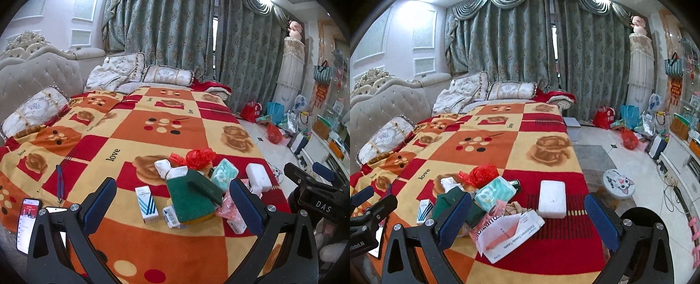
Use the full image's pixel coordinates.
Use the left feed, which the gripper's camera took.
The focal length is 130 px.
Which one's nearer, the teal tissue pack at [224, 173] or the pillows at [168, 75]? The teal tissue pack.
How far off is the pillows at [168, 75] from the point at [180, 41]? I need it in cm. 61.6 cm.
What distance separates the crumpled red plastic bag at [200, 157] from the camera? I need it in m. 0.329 m.
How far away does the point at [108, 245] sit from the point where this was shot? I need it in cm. 16.6 cm.
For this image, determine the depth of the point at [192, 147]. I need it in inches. 16.9 in.
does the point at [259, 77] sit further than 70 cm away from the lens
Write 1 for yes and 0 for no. 1
